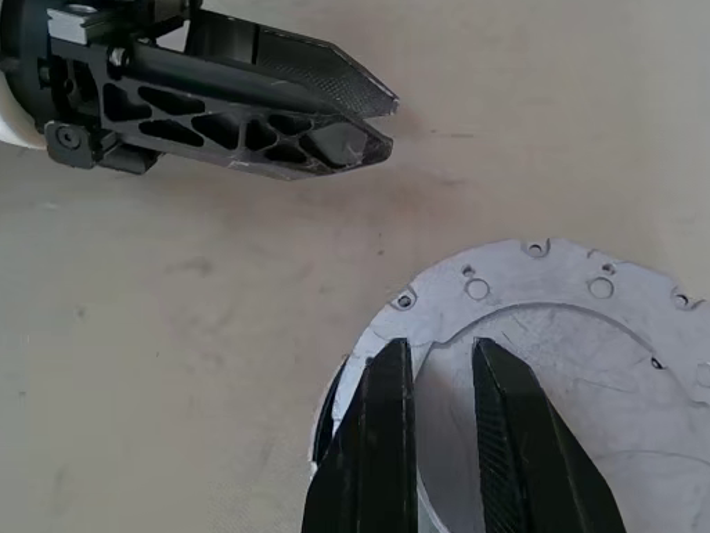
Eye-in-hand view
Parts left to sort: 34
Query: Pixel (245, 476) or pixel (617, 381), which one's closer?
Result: pixel (617, 381)
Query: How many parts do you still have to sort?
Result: 34 parts
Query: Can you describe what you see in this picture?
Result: My dark gripper fingers are over a round silvery-grey part with small holes near its rim, on a plain beige surface, with another black robotic gripper at the upper left.
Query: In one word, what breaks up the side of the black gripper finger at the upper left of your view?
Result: Cutouts
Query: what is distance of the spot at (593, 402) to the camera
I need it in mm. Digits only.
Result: 100
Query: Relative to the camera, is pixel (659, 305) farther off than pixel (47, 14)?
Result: No
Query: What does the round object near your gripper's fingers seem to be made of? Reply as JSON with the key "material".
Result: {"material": "metal"}
